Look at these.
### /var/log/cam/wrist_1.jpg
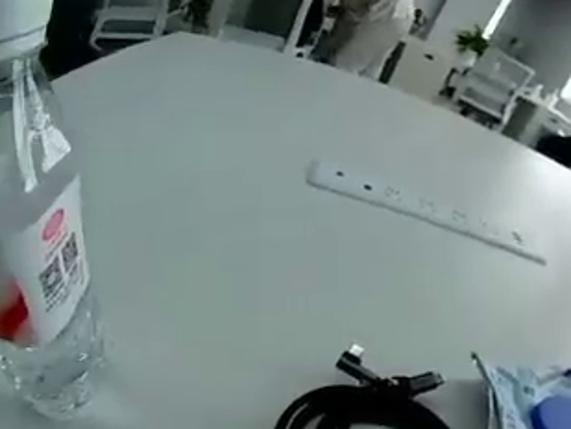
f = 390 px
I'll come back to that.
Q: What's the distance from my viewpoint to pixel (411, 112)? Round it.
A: 75cm
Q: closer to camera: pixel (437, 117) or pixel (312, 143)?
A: pixel (312, 143)
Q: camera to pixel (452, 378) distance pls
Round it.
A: 22cm
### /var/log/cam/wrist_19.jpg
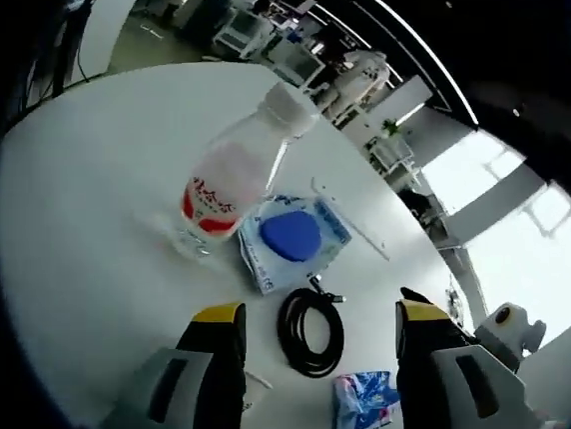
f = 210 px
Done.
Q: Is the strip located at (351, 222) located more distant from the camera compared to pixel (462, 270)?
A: nope
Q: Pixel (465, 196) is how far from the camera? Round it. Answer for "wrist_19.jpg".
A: 243cm
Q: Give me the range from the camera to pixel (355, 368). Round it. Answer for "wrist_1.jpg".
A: 20cm
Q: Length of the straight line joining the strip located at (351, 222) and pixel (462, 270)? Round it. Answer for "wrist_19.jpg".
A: 236cm
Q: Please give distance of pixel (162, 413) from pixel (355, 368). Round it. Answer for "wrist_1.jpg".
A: 11cm
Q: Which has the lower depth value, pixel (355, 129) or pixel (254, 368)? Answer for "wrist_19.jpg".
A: pixel (254, 368)
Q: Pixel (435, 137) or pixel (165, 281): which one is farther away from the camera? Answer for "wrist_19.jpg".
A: pixel (435, 137)
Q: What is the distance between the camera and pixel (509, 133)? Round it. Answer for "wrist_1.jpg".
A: 286cm
